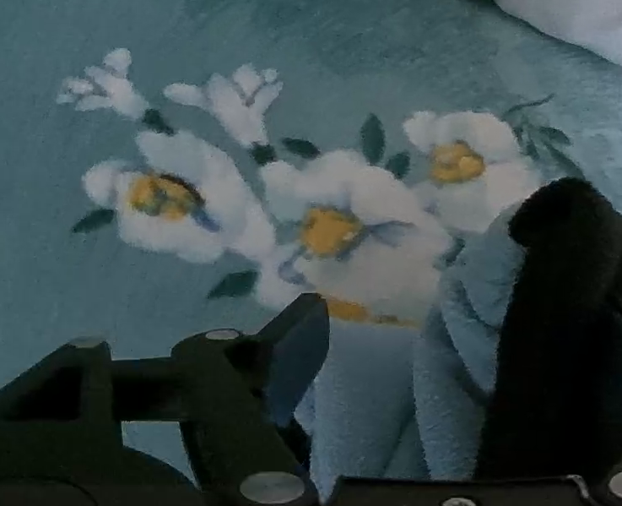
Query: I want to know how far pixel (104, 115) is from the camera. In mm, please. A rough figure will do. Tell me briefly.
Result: The distance between the lens and pixel (104, 115) is 221 mm.
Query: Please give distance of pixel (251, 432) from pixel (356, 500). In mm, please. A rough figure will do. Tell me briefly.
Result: Taking depth into account, pixel (251, 432) and pixel (356, 500) are 18 mm apart.
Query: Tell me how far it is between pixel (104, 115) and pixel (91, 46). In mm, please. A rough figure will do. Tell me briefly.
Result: The direct distance between pixel (104, 115) and pixel (91, 46) works out to 29 mm.
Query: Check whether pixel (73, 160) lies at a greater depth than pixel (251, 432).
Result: Yes.
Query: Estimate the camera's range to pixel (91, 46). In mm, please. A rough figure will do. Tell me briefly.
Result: Pixel (91, 46) appears at a camera distance of 225 mm.
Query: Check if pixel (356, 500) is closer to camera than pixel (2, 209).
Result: Yes.
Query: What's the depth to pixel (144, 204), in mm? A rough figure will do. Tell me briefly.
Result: The distance between the lens and pixel (144, 204) is 220 mm.
